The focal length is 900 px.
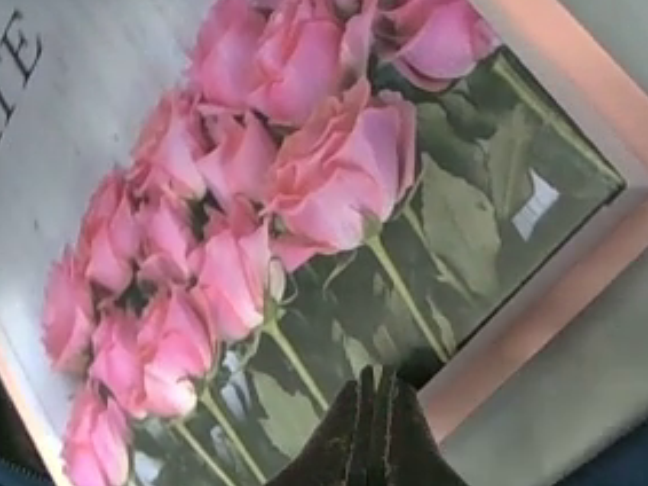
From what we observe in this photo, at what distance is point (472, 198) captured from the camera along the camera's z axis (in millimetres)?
164

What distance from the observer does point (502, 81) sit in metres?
0.159

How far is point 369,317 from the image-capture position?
17.9 cm

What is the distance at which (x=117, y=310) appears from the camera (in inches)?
8.87

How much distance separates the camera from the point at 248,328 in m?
0.199

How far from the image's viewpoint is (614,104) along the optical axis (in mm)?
149

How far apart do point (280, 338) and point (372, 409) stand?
0.067 metres

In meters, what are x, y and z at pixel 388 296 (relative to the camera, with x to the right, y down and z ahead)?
(0.013, 0.011, 0.176)

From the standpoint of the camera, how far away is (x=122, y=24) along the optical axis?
0.707 ft

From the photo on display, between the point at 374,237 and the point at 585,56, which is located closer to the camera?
the point at 585,56

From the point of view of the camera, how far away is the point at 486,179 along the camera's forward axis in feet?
0.531

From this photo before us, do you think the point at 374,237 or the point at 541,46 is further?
the point at 374,237

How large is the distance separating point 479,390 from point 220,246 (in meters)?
0.070

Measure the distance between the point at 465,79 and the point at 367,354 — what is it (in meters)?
0.057

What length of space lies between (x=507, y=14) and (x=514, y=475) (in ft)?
0.347

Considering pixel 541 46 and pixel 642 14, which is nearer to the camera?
pixel 541 46

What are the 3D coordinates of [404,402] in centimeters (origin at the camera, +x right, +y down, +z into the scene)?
(1.2, 2.4, 13.2)

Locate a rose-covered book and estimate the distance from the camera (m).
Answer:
(273, 166), 0.193 m
